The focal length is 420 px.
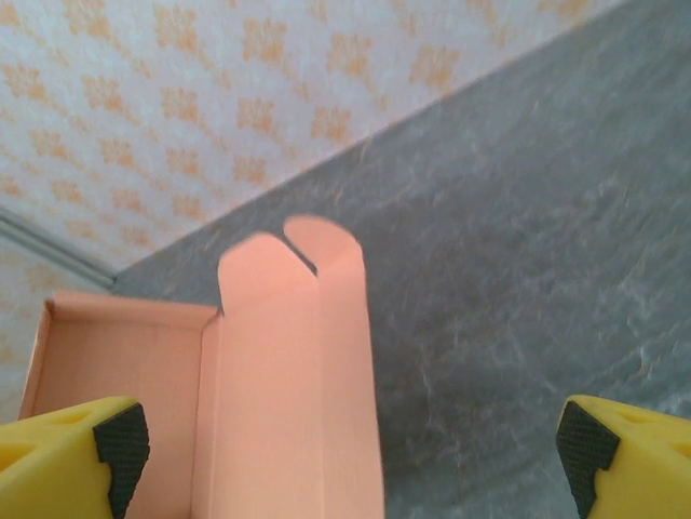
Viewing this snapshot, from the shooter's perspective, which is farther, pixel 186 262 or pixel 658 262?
pixel 186 262

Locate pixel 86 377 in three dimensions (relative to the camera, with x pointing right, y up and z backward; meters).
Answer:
(-0.163, -0.076, -0.260)

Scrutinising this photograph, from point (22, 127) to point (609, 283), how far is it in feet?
2.308

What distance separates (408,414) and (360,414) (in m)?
0.097

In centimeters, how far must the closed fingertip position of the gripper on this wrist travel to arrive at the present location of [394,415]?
23.4

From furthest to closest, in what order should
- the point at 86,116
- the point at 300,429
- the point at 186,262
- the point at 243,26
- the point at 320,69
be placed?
the point at 186,262, the point at 86,116, the point at 320,69, the point at 243,26, the point at 300,429

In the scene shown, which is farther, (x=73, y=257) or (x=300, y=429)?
(x=73, y=257)

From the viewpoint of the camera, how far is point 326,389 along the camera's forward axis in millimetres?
241

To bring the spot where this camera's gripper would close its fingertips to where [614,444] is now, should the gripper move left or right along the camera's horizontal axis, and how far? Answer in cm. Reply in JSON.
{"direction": "right", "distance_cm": 4.7}

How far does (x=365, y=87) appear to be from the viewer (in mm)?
492

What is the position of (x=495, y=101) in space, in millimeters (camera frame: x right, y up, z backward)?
(150, 160, -435)

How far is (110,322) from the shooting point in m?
0.277

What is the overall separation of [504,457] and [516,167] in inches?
9.36

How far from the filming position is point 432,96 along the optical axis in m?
0.495

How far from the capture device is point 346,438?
8.66 inches

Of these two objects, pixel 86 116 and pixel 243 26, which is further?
pixel 86 116

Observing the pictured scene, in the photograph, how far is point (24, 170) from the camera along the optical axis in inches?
24.68

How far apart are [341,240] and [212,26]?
359 millimetres

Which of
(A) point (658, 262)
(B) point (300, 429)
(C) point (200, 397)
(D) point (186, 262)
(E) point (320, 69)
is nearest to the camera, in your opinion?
(B) point (300, 429)

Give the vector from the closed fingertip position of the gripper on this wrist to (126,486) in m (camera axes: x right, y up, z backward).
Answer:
(-0.046, -0.012, 0.007)

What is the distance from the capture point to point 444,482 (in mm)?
265

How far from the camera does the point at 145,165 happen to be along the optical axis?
1.993 feet

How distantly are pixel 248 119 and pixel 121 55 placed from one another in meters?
0.155

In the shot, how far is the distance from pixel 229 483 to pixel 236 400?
0.156 feet

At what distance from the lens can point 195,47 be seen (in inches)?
18.38

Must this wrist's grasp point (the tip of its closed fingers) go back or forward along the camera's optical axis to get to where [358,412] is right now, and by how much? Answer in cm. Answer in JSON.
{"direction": "forward", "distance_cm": 12.8}

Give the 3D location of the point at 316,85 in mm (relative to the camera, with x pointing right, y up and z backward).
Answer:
(-39, 200, -495)
